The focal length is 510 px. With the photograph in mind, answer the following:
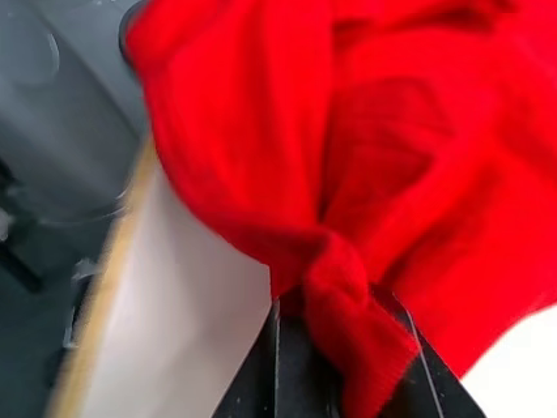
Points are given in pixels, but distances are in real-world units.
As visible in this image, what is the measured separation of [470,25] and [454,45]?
0.060 ft

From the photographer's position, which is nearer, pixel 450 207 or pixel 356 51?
pixel 450 207

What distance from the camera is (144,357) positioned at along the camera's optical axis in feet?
0.493

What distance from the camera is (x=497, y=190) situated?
11.9cm

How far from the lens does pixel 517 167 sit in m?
0.126

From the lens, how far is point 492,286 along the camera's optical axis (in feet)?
0.343

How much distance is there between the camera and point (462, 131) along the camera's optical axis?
0.425ft

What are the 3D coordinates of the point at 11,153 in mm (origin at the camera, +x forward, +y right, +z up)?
(368, -187, 38)

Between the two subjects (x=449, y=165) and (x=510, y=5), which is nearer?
(x=449, y=165)

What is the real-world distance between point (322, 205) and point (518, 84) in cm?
7.6

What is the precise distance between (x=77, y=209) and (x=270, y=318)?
1.263 ft

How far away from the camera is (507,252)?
0.355ft

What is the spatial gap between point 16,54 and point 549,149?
12.71 inches

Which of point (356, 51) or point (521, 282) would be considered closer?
point (521, 282)

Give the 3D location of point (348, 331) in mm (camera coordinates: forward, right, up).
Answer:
(66, 9, -16)

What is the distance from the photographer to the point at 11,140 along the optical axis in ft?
1.170

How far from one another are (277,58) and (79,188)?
0.988 ft

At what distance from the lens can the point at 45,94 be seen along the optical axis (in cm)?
35.2

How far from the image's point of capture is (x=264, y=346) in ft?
0.229

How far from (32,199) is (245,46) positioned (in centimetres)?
33.7

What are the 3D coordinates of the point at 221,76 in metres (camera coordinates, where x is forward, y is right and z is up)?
(0.139, -0.015, 0.035)
